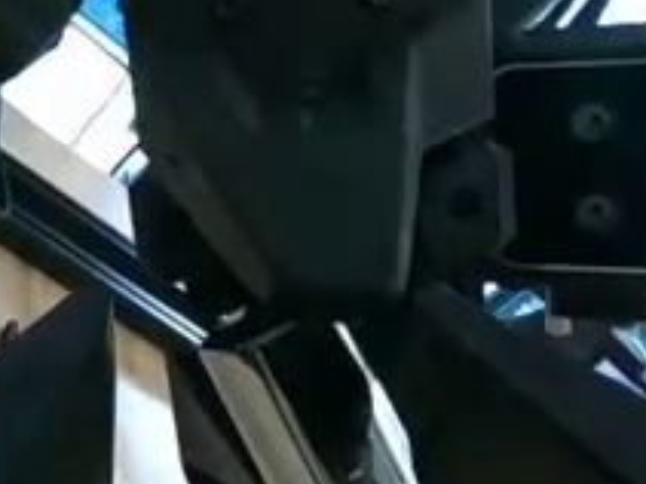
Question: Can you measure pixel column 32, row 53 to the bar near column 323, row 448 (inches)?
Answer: About 18.1 inches

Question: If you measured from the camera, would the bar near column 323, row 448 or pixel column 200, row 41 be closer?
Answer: The bar near column 323, row 448

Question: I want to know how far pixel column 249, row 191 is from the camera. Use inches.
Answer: About 5.0 inches

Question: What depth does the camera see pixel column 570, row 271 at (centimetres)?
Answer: About 21.0 centimetres

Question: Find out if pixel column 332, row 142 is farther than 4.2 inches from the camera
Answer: Yes

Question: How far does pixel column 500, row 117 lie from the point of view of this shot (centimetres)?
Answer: About 20.6 centimetres

